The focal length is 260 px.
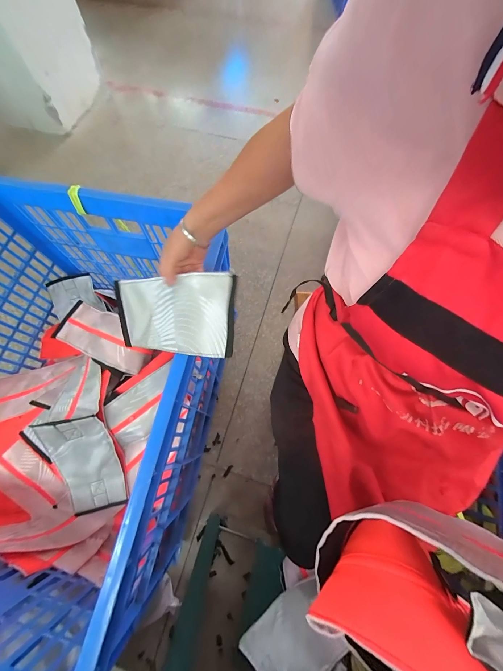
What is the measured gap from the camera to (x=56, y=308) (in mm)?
845

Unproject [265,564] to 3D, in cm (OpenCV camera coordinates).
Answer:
(3.6, 60.9, 69.8)

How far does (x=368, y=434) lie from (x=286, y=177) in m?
0.387

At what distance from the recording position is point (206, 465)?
0.876m

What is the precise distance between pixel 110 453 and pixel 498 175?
30.46 inches

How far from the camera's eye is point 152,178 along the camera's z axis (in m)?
1.194

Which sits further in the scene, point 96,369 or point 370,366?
point 96,369

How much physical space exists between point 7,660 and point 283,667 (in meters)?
0.429

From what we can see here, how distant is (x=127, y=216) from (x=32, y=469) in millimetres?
689

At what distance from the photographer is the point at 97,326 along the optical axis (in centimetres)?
73.9

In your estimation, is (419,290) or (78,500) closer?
(419,290)

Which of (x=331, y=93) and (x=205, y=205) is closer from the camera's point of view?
(x=331, y=93)

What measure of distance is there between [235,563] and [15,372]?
0.856 meters

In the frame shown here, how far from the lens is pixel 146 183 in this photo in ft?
3.939

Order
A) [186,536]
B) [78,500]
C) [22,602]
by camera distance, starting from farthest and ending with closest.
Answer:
[186,536], [78,500], [22,602]

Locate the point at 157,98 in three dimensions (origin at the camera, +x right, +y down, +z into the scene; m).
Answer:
(-0.511, -1.289, 1.427)

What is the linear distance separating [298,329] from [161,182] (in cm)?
115.0

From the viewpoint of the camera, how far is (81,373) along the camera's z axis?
715 millimetres

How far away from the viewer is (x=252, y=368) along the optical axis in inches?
38.26

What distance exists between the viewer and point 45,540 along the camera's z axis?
0.601 metres

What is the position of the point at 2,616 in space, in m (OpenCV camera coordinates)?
(-0.412, 0.463, 0.434)

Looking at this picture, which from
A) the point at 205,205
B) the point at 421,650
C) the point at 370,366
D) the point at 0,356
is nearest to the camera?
the point at 421,650

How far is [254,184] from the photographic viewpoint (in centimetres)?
37.3
